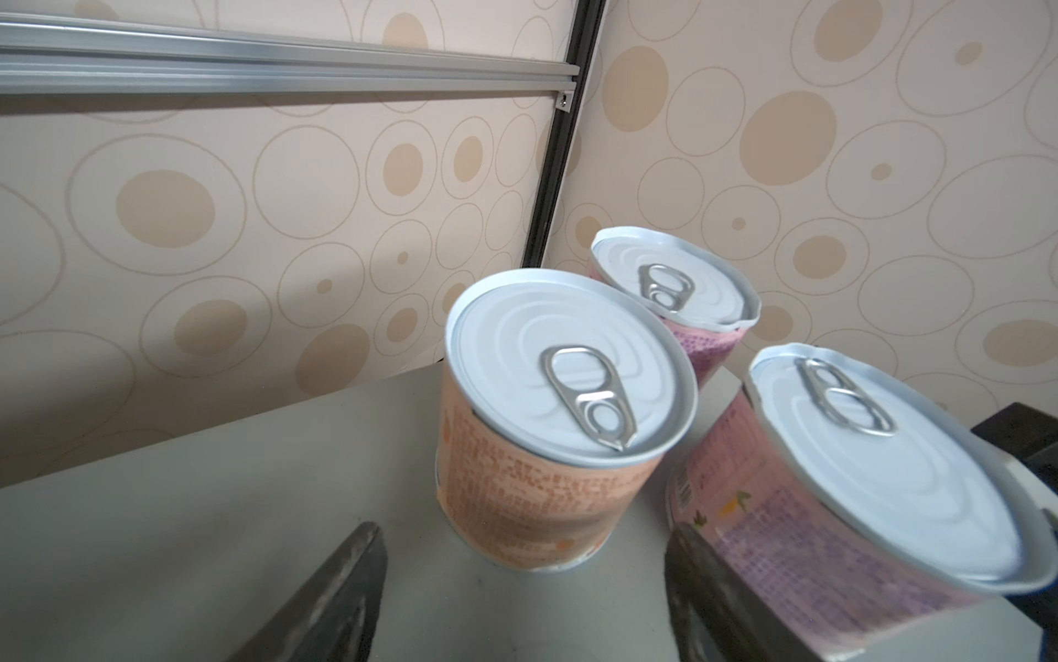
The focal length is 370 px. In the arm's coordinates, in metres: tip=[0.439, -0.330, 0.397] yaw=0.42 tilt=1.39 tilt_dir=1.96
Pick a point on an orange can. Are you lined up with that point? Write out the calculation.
Orange can: pixel (560, 437)
Where the gripper would land if it went straight down: (502, 600)
Offset right in the image ≈ 0.005 m
Offset up in the image ≈ 0.011 m
Image right, in the arm's axes = (cos(yaw), sin(yaw)) = (cos(0.42), sin(0.42)) = (0.913, 0.408)
Image up, in the arm's axes = (-sin(yaw), cos(yaw)) = (-0.408, 0.913)
Move = offset right × image right + offset up × image up = 0.005 × (0.913, 0.408) + 0.011 × (-0.408, 0.913) = (0.000, 0.012) m
Target = tip + move = (0.439, -0.330) + (0.000, 0.012) = (0.439, -0.318) m
Length of the move = √(0.000² + 0.012²) = 0.012 m
Lined up (within 0.02 m)? 0.012 < 0.02, so yes
